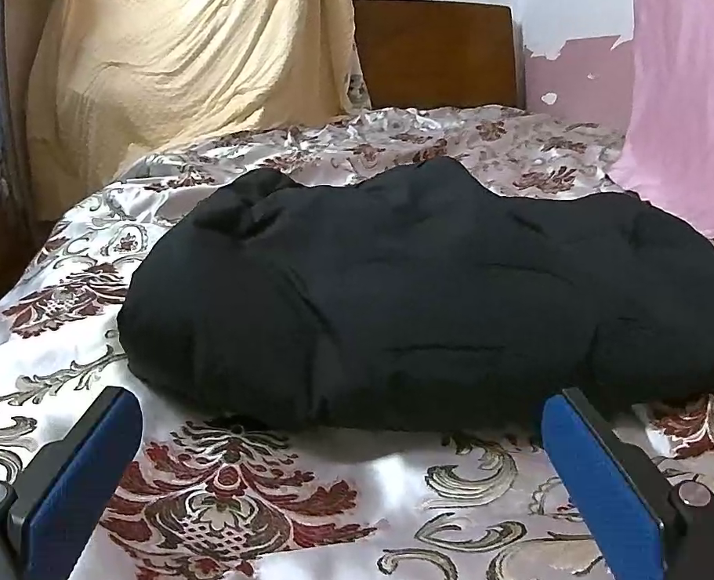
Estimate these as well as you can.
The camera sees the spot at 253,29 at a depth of 142.9 cm.
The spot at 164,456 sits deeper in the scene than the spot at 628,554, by 19.6 cm.
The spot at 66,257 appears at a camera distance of 54.7 cm.
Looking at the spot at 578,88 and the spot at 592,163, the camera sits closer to the spot at 592,163.
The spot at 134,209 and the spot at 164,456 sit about 55.2 cm from each other.
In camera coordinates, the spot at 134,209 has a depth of 70.6 cm.
